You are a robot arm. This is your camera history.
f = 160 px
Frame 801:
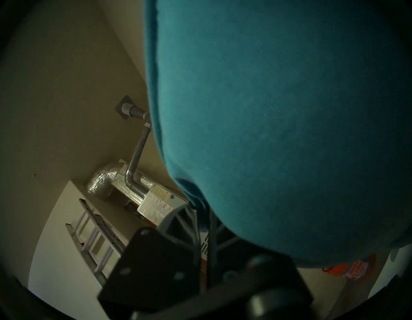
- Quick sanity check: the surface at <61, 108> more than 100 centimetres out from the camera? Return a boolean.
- true
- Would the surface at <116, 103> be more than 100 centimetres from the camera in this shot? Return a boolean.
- true
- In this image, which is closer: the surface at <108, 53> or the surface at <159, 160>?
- the surface at <108, 53>
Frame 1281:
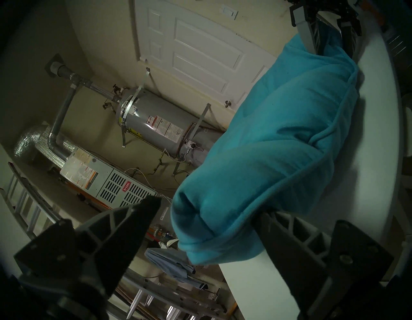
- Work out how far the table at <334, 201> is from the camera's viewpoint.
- 15 centimetres
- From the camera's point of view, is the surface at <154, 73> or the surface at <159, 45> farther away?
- the surface at <154, 73>
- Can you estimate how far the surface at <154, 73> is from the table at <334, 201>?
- 211 centimetres
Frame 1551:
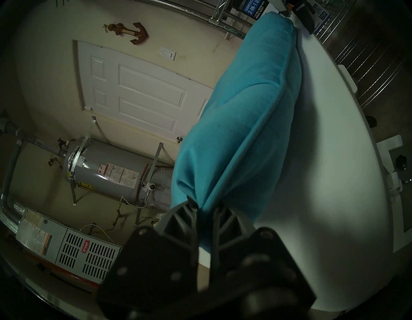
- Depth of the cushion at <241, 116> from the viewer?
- 13 centimetres
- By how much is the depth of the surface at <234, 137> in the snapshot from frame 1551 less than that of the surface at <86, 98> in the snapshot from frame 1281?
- 216 centimetres
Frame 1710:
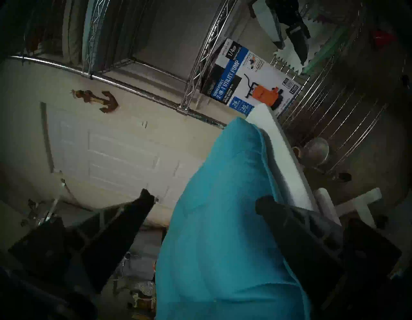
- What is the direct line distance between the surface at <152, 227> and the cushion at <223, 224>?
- 204 centimetres
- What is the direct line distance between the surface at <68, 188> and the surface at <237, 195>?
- 210 centimetres
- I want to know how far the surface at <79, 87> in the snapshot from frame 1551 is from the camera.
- 137 centimetres
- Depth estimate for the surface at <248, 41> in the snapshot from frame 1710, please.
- 84 centimetres
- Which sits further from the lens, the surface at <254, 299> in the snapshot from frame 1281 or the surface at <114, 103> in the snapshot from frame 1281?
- the surface at <114, 103> in the snapshot from frame 1281
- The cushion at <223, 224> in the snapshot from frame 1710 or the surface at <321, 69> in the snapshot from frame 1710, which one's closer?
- the cushion at <223, 224> in the snapshot from frame 1710
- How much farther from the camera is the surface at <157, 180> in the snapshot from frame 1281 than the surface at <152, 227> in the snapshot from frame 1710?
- 30 centimetres
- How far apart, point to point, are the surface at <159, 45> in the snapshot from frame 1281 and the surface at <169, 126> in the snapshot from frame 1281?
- 86 centimetres
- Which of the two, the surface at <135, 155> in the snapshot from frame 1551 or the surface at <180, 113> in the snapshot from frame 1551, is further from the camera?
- the surface at <135, 155> in the snapshot from frame 1551
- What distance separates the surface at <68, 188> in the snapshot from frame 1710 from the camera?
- 155 centimetres
